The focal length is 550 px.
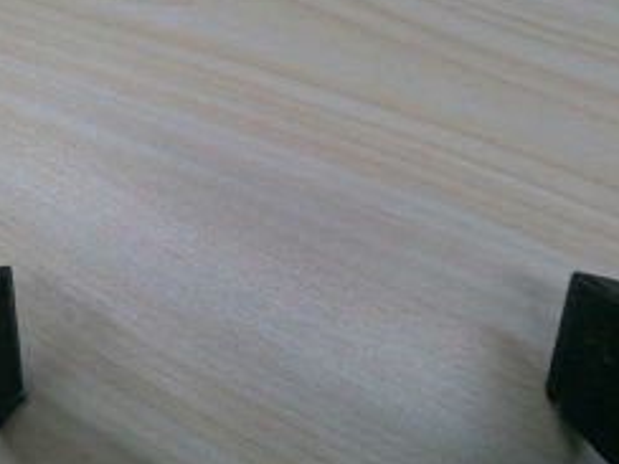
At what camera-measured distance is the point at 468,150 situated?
12.9 cm

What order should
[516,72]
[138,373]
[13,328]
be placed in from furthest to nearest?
[516,72]
[138,373]
[13,328]

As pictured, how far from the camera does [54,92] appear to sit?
12.2 centimetres

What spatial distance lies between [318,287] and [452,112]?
55 mm

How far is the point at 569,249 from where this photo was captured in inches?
4.72

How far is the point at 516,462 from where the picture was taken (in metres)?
0.099

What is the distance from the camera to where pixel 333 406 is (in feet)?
0.323

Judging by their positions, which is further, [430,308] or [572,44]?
[572,44]

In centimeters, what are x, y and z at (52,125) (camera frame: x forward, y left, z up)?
(11.8, 5.8, 2.4)

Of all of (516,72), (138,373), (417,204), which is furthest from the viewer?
(516,72)

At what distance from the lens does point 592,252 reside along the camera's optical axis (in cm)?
12.1

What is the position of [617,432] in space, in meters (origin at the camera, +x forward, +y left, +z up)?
(0.079, -0.040, -0.027)

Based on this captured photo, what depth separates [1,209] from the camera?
10.7 cm

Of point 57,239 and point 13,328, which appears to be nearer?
point 13,328

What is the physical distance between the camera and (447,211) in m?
0.120

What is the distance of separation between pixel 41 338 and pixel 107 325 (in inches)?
0.49

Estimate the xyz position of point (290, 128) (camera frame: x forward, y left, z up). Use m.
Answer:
(0.125, 0.005, 0.023)

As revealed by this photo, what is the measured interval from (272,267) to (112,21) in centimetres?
7.8

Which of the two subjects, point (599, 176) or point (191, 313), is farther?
point (599, 176)

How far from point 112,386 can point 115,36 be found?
0.284 ft

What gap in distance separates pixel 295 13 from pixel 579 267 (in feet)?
0.290

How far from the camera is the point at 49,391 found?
0.302 feet

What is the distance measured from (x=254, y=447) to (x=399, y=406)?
27mm
